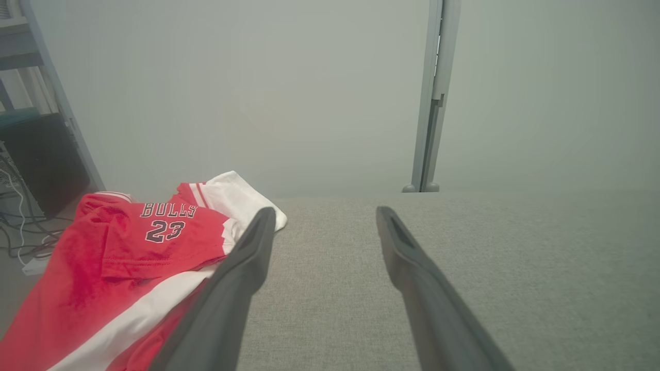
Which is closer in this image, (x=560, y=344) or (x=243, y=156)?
(x=560, y=344)

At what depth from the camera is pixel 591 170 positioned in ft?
2.490

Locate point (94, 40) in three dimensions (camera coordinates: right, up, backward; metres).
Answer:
(-0.573, 0.334, -0.606)

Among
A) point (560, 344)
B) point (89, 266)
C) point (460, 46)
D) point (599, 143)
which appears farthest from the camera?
point (599, 143)

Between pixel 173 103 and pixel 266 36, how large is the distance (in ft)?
0.996

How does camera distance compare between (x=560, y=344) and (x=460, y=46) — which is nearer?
(x=560, y=344)

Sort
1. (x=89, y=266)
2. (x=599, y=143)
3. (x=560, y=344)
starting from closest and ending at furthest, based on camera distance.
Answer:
(x=560, y=344) < (x=89, y=266) < (x=599, y=143)

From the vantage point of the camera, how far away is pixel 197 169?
752 mm

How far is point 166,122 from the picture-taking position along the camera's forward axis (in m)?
0.693

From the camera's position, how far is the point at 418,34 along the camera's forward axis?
0.610 metres

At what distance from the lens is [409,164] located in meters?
0.753

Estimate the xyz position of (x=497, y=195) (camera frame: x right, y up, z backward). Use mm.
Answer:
(302, -34, -444)

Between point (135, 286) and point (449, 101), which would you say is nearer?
point (135, 286)

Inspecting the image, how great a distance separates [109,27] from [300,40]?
46.2 cm

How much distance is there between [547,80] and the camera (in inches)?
25.62

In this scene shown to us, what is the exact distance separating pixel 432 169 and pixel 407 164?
8.5 centimetres

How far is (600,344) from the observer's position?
0.188 metres

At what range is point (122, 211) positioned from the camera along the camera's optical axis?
0.911ft

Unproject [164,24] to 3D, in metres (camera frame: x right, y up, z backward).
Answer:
(-0.385, 0.361, -0.595)

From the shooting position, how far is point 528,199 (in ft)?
1.371

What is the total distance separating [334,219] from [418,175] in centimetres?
47.2

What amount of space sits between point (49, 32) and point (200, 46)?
0.387m

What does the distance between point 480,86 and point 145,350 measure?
32.07 inches
